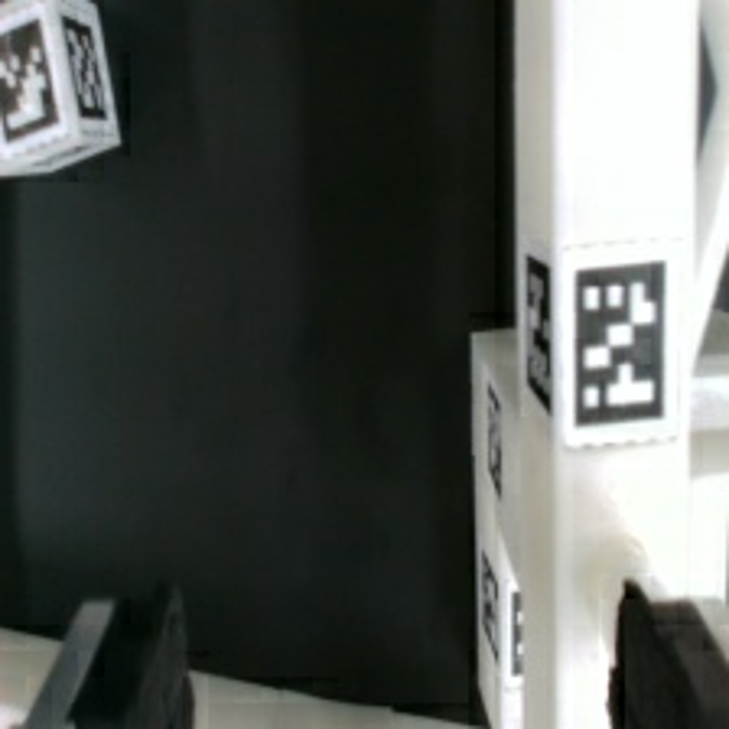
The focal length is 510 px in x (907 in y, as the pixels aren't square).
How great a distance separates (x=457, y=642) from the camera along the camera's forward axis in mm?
234

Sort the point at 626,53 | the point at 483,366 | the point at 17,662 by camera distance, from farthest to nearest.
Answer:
the point at 17,662
the point at 483,366
the point at 626,53

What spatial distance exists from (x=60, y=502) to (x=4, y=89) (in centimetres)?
10.2

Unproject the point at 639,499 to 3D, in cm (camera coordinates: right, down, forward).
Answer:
(6.2, 1.8, 11.8)

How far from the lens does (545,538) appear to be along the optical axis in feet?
0.417

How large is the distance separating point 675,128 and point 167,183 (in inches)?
7.00

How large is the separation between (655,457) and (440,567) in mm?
124

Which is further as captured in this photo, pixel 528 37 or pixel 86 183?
pixel 86 183

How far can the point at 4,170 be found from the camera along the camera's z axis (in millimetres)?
179

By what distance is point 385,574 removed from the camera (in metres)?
0.230

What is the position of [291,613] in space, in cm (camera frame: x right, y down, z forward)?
(-3.5, 6.5, 23.3)

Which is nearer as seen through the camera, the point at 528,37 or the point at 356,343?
the point at 528,37

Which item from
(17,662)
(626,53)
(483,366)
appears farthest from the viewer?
(17,662)

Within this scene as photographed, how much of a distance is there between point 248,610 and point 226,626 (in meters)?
0.011

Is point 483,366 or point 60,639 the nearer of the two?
point 483,366

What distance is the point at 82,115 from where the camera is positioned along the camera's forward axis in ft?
0.597

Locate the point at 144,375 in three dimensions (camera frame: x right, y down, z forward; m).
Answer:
(-0.096, 0.004, 0.219)

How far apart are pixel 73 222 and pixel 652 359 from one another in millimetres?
210

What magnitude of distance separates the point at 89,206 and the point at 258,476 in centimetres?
9.3

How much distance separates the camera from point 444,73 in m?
0.201

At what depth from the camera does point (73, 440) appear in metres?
0.223

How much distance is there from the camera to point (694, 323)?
0.122 meters

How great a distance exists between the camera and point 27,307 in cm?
21.6
